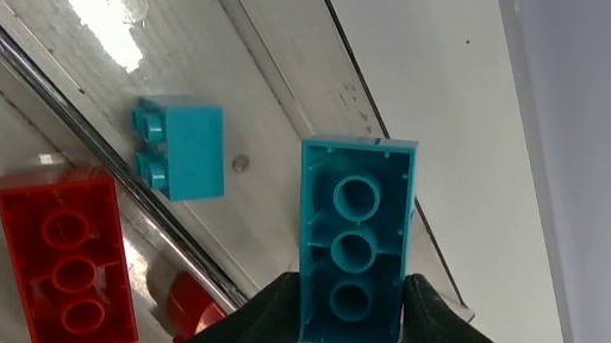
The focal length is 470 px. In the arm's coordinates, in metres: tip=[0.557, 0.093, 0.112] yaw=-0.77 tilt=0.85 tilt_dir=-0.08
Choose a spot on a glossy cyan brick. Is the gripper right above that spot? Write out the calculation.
Glossy cyan brick: at (355, 237)
Spot straight below the gripper: (347, 284)
Gap right in the image ≈ 0.001 m
Gap up in the image ≈ 0.018 m
Image right, in the arm's axes = (cos(yaw), sin(yaw)) = (cos(-0.77), sin(-0.77)) = (0.718, -0.696)
Image up, in the arm's axes = (-sin(yaw), cos(yaw)) = (0.696, 0.718)
Move = gap right × image right + gap up × image up = 0.001 × (0.718, -0.696) + 0.018 × (0.696, 0.718) = (0.013, 0.012) m
New position = tip + move = (0.557, 0.093) + (0.013, 0.012) = (0.570, 0.105) m
Length of the move = √(0.013² + 0.012²) = 0.018 m
Lined up (within 0.02 m)? 0.018 < 0.02, so yes
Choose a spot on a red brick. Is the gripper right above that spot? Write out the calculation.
Red brick: at (66, 267)
Spot straight below the gripper: (347, 284)
Gap right in the image ≈ -0.067 m
Gap up in the image ≈ 0.003 m
Image right, in the arm's axes = (cos(yaw), sin(yaw)) = (cos(-0.77), sin(-0.77)) = (0.718, -0.696)
Image up, in the arm's axes = (-sin(yaw), cos(yaw)) = (0.696, 0.718)
Move = gap right × image right + gap up × image up = -0.067 × (0.718, -0.696) + 0.003 × (0.696, 0.718) = (-0.046, 0.049) m
New position = tip + move = (0.557, 0.093) + (-0.046, 0.049) = (0.511, 0.142) m
Length of the move = √((-0.046)² + 0.049²) = 0.067 m
Lined up (within 0.02 m)? 0.067 ≥ 0.02, so no
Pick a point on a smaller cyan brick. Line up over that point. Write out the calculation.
Smaller cyan brick: at (184, 149)
Spot straight below the gripper: (347, 284)
Gap right in the image ≈ -0.028 m
Gap up in the image ≈ 0.040 m
Image right, in the arm's axes = (cos(yaw), sin(yaw)) = (cos(-0.77), sin(-0.77)) = (0.718, -0.696)
Image up, in the arm's axes = (-sin(yaw), cos(yaw)) = (0.696, 0.718)
Move = gap right × image right + gap up × image up = -0.028 × (0.718, -0.696) + 0.040 × (0.696, 0.718) = (0.008, 0.048) m
New position = tip + move = (0.557, 0.093) + (0.008, 0.048) = (0.565, 0.141) m
Length of the move = √(0.008² + 0.048²) = 0.049 m
Lined up to begin with (within 0.02 m)? 0.049 ≥ 0.02, so no
